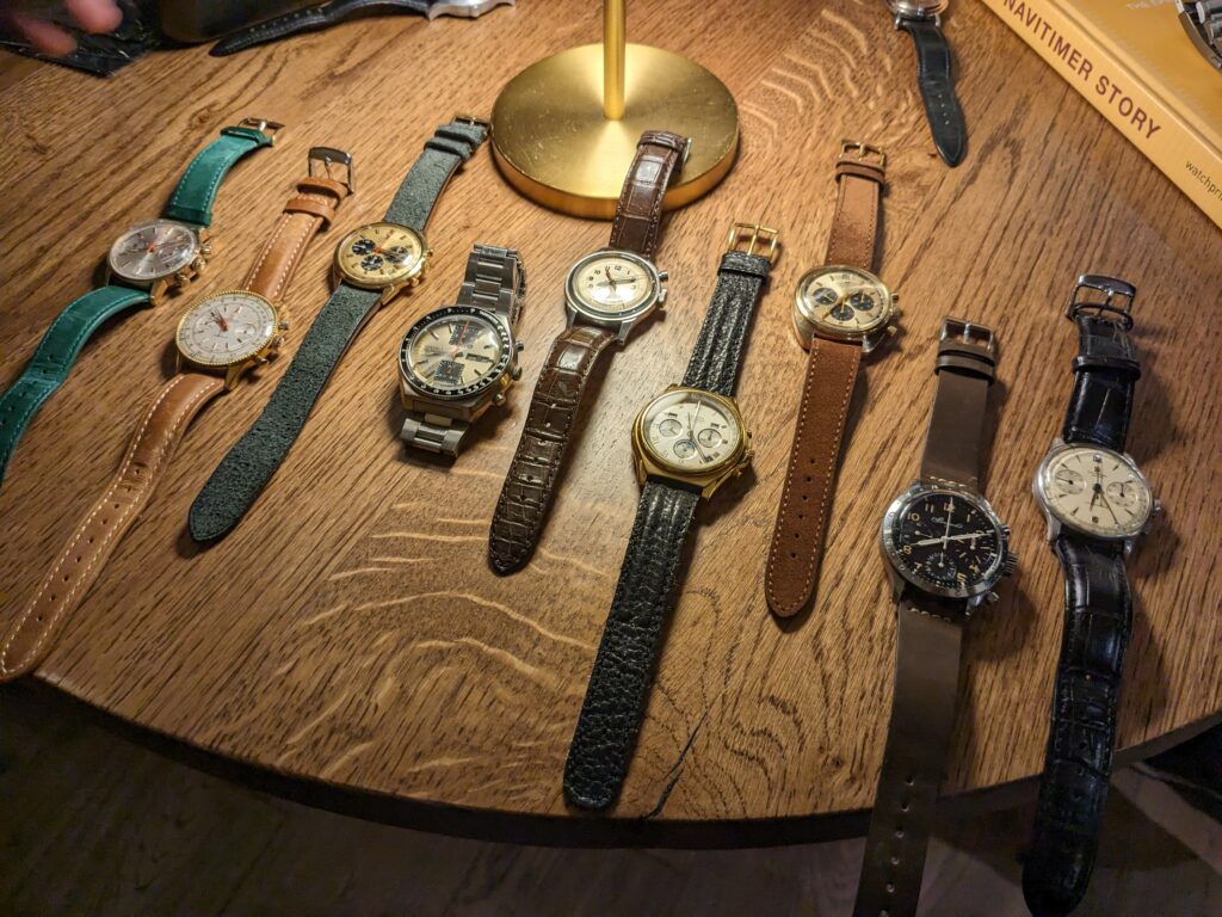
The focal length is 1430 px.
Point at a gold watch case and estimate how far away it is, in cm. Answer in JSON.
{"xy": [684, 472], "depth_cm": 46.5}
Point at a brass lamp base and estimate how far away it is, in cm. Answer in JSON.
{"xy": [600, 147], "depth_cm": 55.9}
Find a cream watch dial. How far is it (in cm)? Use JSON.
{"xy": [1097, 492], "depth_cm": 46.5}
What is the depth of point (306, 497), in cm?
47.6
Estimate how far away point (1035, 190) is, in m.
0.561
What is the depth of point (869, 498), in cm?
47.6
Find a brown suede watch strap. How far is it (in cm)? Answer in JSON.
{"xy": [822, 405], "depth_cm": 48.8}
